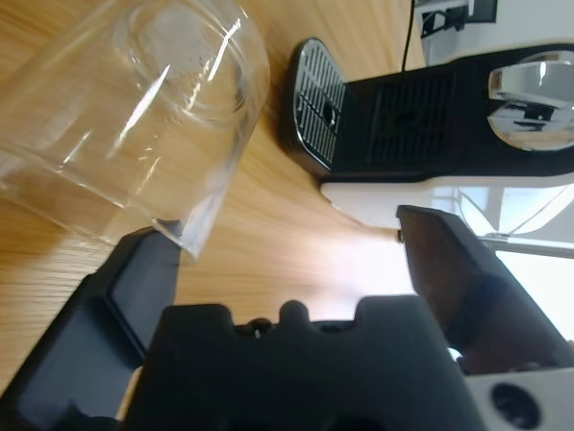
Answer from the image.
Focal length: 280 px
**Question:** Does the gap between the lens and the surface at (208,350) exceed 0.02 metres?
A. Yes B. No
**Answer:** A

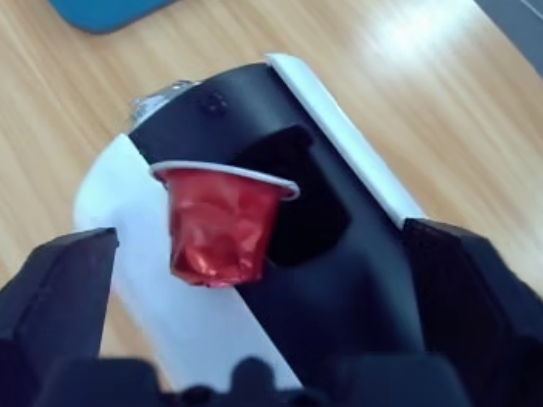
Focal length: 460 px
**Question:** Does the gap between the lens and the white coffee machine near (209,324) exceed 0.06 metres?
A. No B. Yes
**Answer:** B

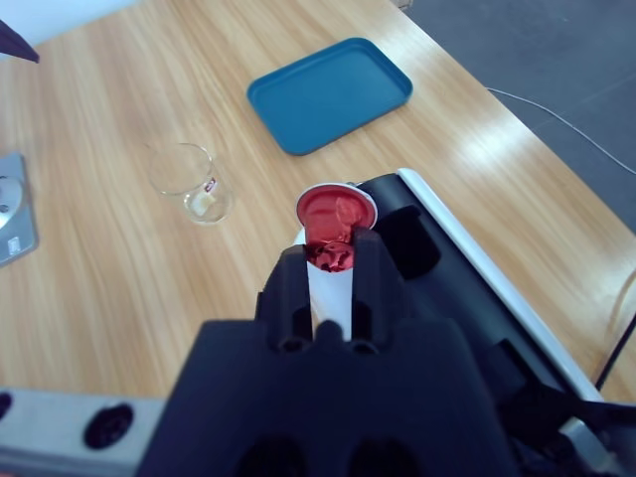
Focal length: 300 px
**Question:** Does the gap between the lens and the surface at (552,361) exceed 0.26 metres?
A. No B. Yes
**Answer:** A

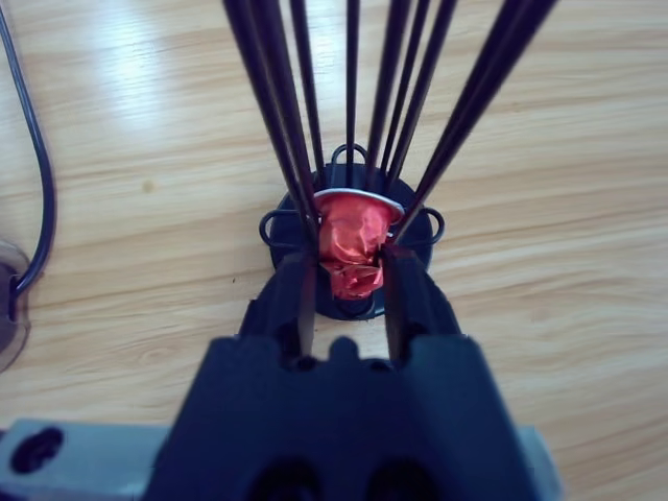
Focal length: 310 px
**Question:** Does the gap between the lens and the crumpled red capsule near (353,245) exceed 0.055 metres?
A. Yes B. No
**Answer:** A

